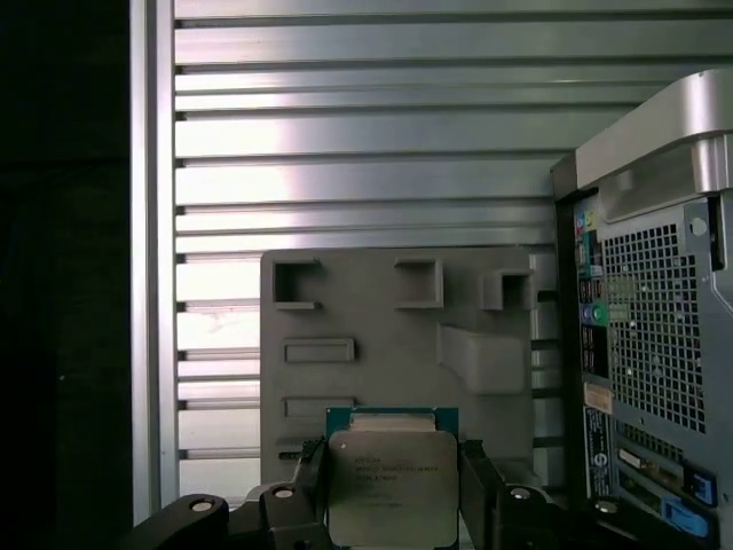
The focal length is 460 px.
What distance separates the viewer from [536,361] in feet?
1.22

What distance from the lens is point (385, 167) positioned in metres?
0.38

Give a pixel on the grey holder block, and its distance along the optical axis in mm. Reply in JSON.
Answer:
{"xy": [391, 309], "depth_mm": 367}

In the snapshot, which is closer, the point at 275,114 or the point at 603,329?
the point at 603,329

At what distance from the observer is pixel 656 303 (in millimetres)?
264

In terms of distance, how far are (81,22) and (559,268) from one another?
1446mm

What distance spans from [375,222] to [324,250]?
0.05m

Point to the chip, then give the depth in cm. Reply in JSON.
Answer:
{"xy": [388, 487], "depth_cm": 14.9}

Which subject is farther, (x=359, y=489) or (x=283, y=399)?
(x=283, y=399)

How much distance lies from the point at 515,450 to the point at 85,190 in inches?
49.88

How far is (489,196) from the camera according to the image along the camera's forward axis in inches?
14.91

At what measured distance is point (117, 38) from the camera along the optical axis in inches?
48.19

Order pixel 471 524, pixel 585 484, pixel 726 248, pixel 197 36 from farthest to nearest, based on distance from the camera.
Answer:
pixel 197 36 → pixel 585 484 → pixel 726 248 → pixel 471 524

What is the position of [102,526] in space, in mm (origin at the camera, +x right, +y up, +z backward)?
(-679, -640, -1166)

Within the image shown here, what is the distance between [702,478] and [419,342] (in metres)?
0.19

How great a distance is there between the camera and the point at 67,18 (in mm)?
1227

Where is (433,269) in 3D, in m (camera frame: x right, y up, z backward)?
(0.052, 0.007, -0.343)

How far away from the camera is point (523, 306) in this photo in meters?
0.34

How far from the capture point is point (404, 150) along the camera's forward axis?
0.38 m
